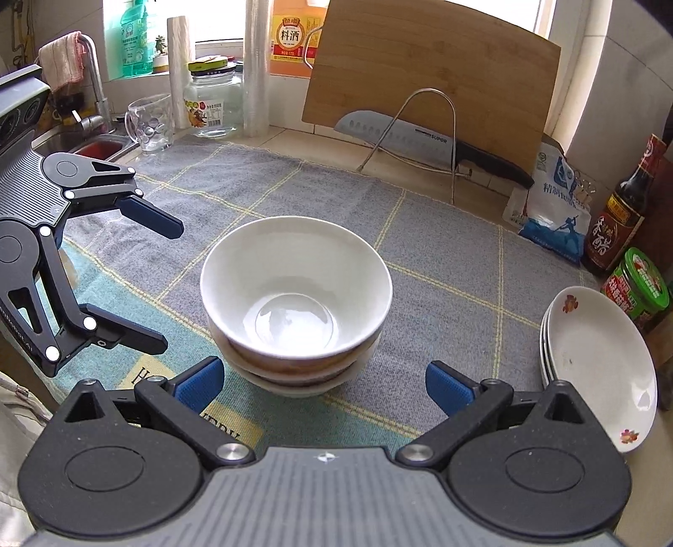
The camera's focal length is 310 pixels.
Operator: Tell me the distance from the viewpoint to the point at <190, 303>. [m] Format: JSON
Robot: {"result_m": 0.266}
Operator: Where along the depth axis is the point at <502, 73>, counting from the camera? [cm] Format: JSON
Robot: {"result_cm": 31.5}
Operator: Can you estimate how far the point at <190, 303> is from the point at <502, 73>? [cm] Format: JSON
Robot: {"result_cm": 49.5}
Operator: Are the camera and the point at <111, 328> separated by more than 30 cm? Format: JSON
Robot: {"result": false}
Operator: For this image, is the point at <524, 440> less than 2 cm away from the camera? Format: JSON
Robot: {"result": false}
